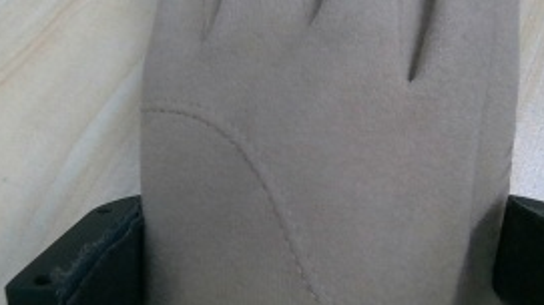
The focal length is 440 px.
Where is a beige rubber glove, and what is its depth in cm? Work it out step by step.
Pixel: (332, 61)
Edge pixels: (143, 192), (506, 192)
Size in pixels = 506 - 143 = 363 px
Real size ≈ 8.1 cm
Distance from the camera = focal length · real size / size in pixels = 440 · 8.1 / 363 = 9.8 cm
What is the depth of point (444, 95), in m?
0.10
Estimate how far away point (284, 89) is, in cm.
10.0
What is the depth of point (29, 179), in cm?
11.3
